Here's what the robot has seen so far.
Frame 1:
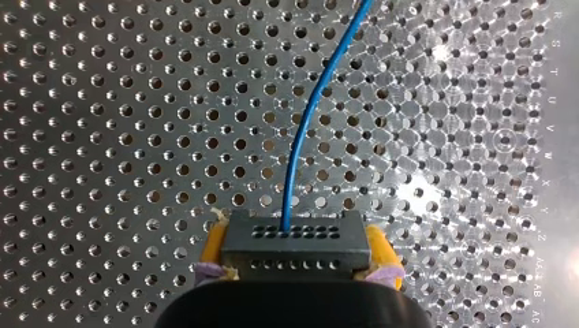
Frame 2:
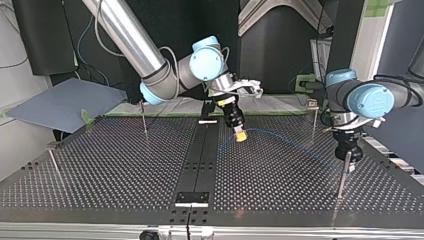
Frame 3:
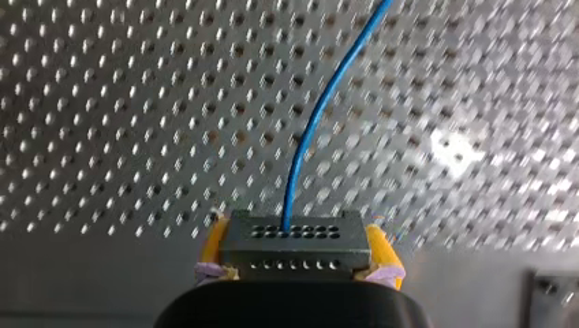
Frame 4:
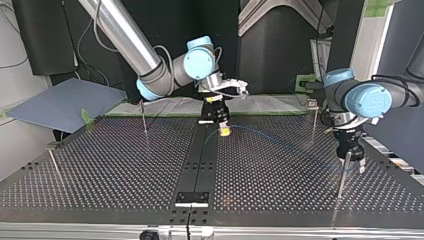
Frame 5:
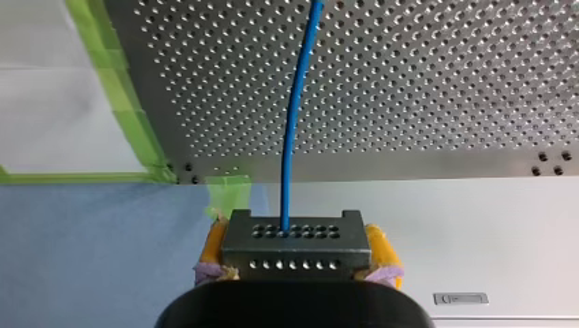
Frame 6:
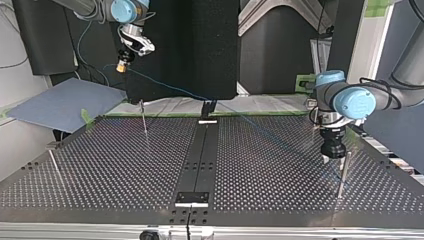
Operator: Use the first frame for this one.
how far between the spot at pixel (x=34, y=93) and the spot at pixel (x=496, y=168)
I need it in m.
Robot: 0.33
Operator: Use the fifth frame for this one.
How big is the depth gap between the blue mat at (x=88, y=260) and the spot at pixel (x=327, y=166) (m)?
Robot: 0.22
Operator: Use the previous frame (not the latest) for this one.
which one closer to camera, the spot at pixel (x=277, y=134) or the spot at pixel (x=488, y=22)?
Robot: spot at pixel (x=488, y=22)
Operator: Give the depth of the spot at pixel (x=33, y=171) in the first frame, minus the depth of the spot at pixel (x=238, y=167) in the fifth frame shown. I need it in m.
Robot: -0.32
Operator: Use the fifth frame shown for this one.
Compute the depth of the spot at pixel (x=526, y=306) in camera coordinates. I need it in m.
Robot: 0.92
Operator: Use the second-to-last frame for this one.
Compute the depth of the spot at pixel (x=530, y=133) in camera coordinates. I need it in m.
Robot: 0.53
